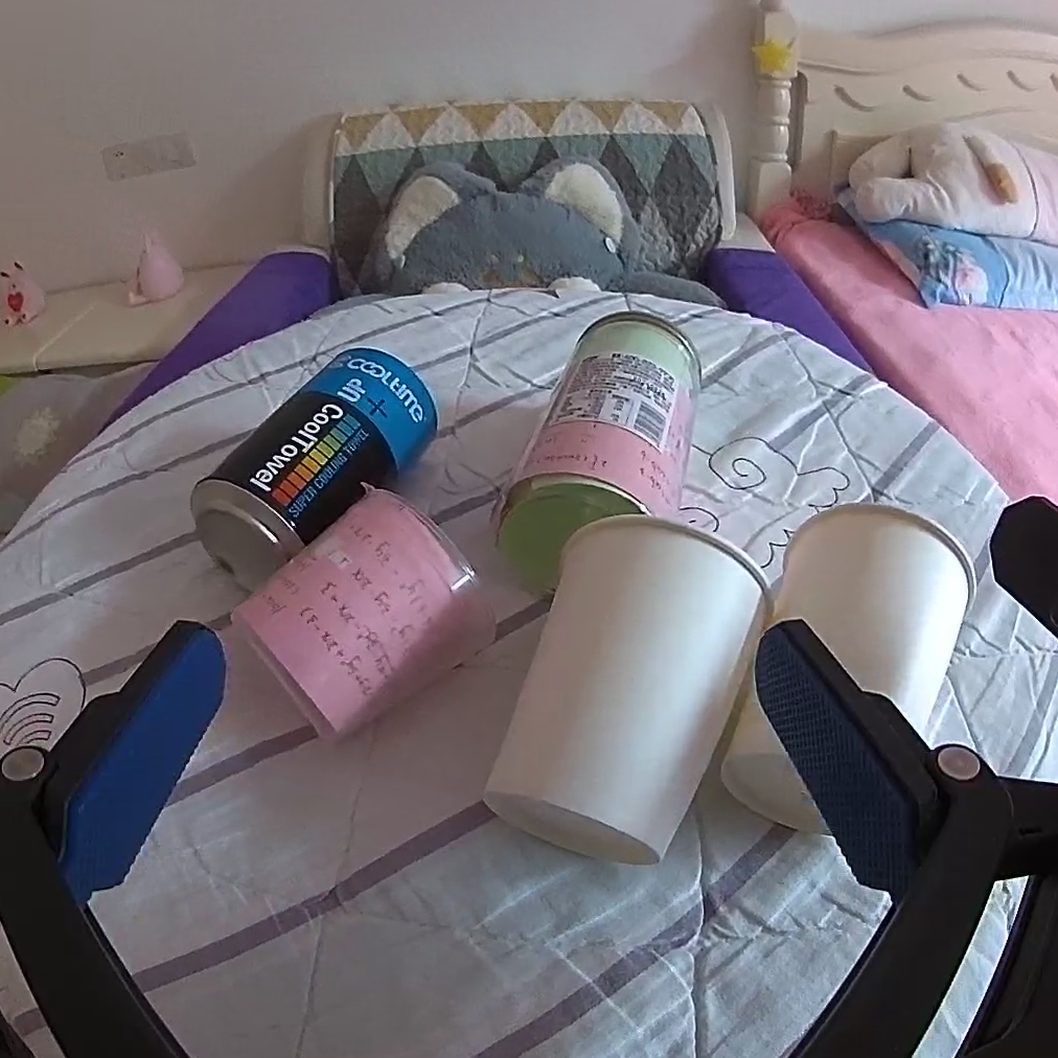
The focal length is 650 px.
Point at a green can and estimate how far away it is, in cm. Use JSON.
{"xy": [605, 443], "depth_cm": 22.9}
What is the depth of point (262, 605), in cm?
18.8
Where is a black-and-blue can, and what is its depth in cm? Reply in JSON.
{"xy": [318, 469], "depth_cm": 24.6}
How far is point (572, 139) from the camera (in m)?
1.001
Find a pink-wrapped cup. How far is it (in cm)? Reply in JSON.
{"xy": [365, 626], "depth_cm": 18.8}
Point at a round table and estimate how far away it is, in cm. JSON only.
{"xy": [396, 956], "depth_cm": 13.8}
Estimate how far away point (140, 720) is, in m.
0.077
